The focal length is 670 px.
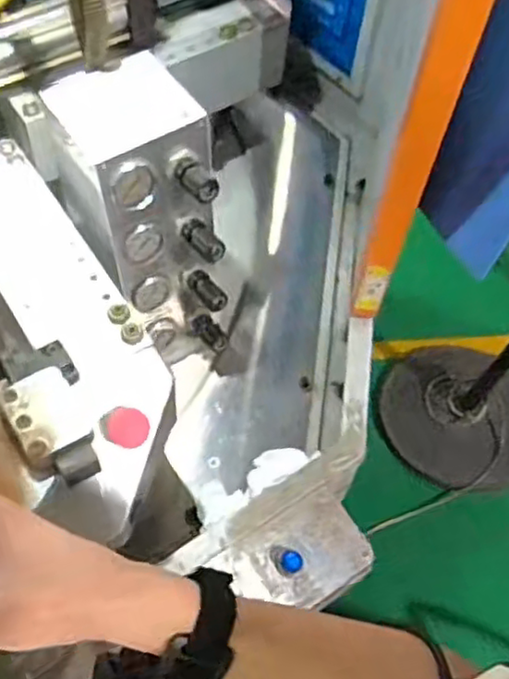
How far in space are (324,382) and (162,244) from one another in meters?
0.30

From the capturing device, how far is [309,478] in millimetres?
777

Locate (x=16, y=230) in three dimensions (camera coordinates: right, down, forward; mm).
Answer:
(-272, -124, 760)

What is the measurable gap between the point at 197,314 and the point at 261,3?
46.3 centimetres

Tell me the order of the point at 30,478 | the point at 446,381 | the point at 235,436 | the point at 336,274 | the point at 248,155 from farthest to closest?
the point at 446,381 → the point at 248,155 → the point at 336,274 → the point at 235,436 → the point at 30,478

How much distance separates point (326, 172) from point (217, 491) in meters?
0.58

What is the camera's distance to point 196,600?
12.92 inches

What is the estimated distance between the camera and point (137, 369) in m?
0.66

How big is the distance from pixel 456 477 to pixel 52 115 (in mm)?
1345

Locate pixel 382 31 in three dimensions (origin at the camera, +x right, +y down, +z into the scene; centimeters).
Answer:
(18.6, -45.4, 109.2)

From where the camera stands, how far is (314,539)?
2.425 ft

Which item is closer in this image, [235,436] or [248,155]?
[235,436]

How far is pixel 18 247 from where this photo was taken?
2.444ft

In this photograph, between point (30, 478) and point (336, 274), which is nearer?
point (30, 478)

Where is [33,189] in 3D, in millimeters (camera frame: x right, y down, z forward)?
(-261, -176, 794)

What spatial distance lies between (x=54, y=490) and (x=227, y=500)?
292 millimetres

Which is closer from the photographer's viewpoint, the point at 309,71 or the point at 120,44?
the point at 120,44

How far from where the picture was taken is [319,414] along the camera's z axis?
2.929 ft

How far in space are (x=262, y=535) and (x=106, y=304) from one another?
1.000 feet

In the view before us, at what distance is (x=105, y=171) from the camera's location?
2.291 feet

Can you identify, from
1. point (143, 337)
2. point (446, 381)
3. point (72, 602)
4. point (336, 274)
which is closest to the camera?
point (72, 602)

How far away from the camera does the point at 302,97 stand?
4.192 ft

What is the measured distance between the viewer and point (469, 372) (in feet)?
5.45
